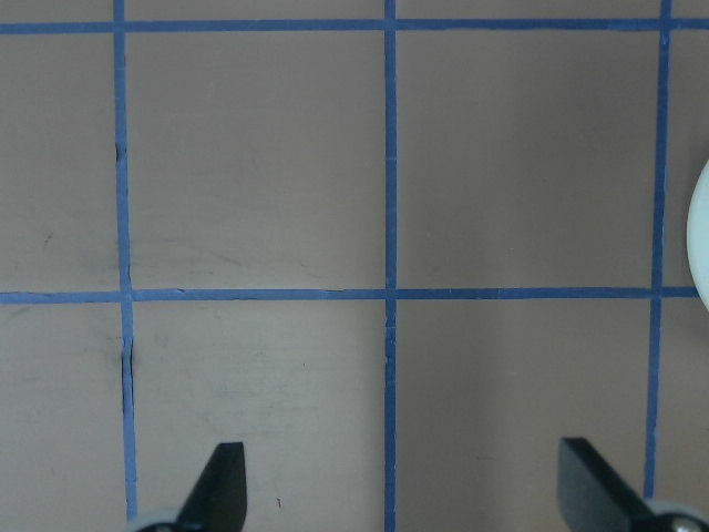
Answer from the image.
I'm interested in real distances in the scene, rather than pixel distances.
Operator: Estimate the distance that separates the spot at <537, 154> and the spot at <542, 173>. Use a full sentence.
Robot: As the crow flies, the spot at <537, 154> to the spot at <542, 173> is 17 mm.
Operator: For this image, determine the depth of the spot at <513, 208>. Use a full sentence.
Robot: Relative to the camera, the spot at <513, 208> sits at a depth of 459 mm.
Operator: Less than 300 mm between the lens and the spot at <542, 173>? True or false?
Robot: false
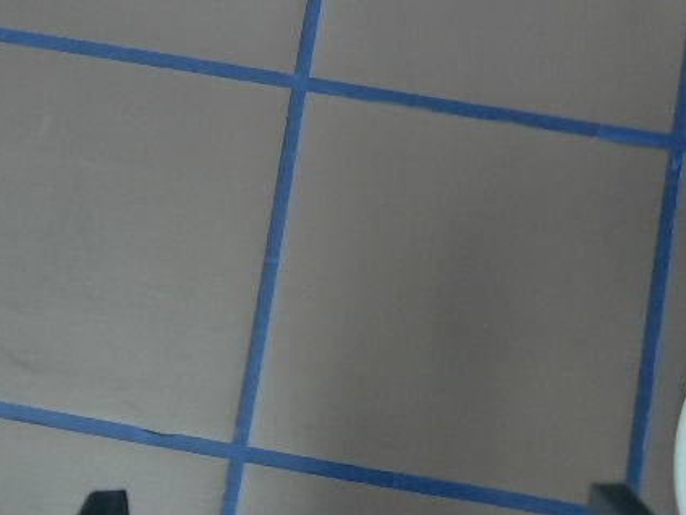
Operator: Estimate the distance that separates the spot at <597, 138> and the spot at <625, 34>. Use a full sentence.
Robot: As the crow flies, the spot at <597, 138> to the spot at <625, 34> is 71 mm.
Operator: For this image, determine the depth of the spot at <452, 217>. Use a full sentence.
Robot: Relative to the camera, the spot at <452, 217> sits at a depth of 479 mm.
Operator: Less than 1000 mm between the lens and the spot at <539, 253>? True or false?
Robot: true
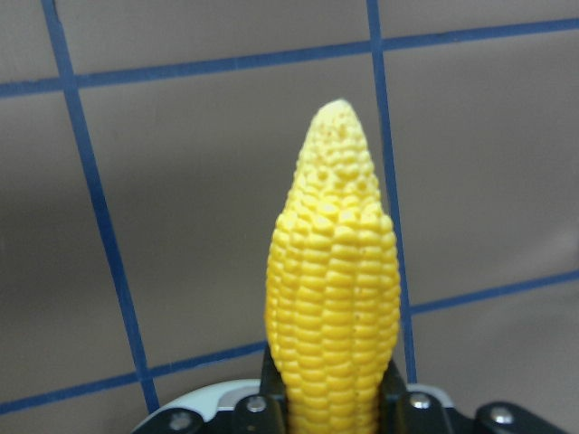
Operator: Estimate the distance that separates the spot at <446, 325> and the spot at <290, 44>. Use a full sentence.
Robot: As the crow flies, the spot at <446, 325> to the spot at <290, 44> is 294 mm.
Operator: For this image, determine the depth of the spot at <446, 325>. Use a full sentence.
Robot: Relative to the camera, the spot at <446, 325> sits at a depth of 406 mm.
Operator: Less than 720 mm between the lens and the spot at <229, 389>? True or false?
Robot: true
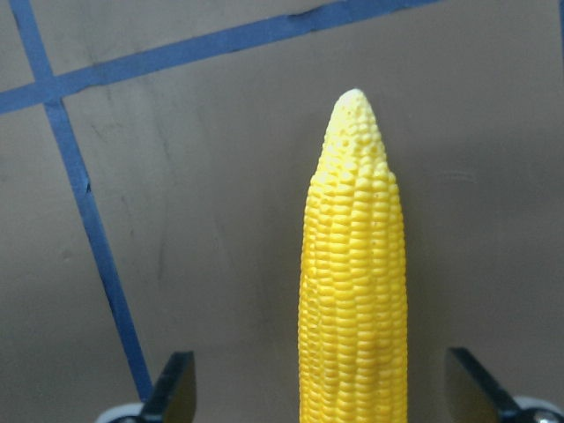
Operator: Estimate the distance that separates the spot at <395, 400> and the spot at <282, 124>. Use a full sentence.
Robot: As the crow flies, the spot at <395, 400> to the spot at <282, 124> is 133 mm.
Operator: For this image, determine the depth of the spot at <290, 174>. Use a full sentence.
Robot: Relative to the camera, the spot at <290, 174> sits at a depth of 198 mm.
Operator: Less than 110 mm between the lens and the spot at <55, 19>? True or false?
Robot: false
